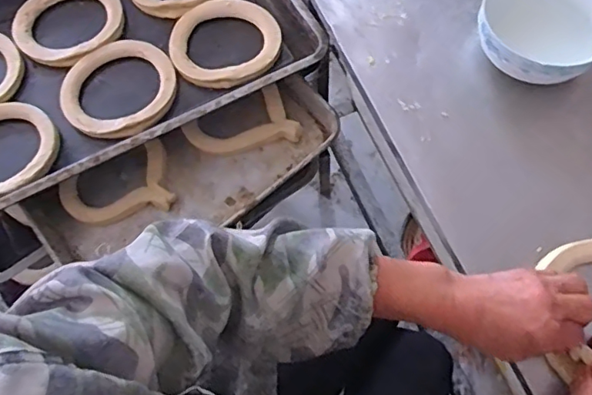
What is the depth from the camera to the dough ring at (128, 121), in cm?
78.8
